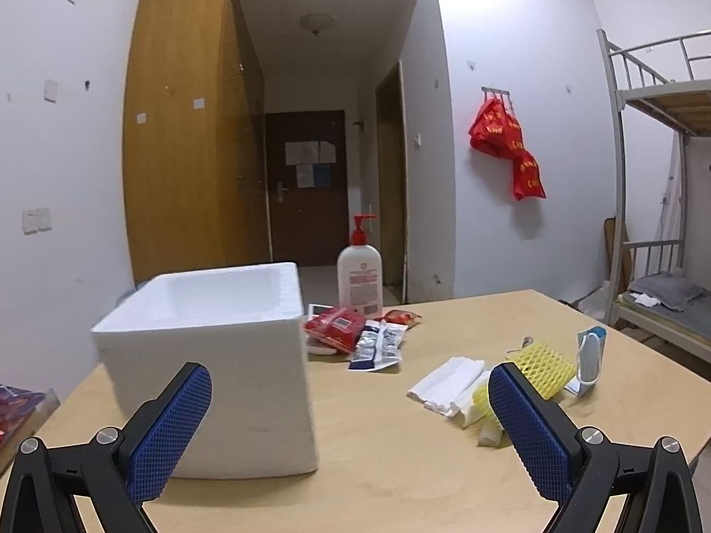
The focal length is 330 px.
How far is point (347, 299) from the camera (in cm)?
58.6
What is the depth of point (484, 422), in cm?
30.3
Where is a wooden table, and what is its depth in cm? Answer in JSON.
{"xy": [374, 484], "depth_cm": 24.7}
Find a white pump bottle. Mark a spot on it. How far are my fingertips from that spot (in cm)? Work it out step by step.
Where the fingertips would meet: pixel (348, 354), depth ~ 13.1 cm
White pump bottle: pixel (358, 271), depth ~ 57.6 cm
Ahead = object depth - fingertip depth = 57.6 - 13.1 = 44.5 cm
Right of the fingertips ~ 1.7 cm
Down from the fingertips ~ -3.1 cm
Straight-line distance = sqrt(ahead**2 + right**2 + down**2) = sqrt(44.5**2 + 1.7**2 + (-3.1)**2) = 44.6 cm
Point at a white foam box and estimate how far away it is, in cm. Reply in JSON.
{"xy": [219, 355], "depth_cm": 21.8}
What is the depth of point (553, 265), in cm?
190.2
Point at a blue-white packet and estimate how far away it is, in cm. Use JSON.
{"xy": [377, 349], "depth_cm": 47.3}
